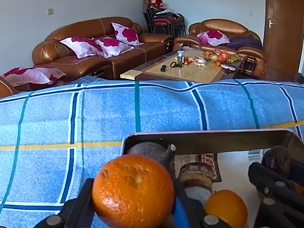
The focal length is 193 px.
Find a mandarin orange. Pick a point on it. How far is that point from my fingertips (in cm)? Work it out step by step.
Where the fingertips would meet: at (132, 185), depth ≈ 13.1 cm
Mandarin orange: at (133, 194), depth ≈ 8.9 cm
Forward = object depth - fingertip depth = 8.9 - 13.1 = -4.2 cm
Right of the fingertips ≈ 0.1 cm
Down from the fingertips ≈ -0.6 cm
Total distance = √(forward² + right² + down²) = √((-4.2)² + 0.1² + (-0.6)²) = 4.2 cm
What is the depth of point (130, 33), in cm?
272.0
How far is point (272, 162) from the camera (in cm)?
12.1
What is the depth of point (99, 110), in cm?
23.0
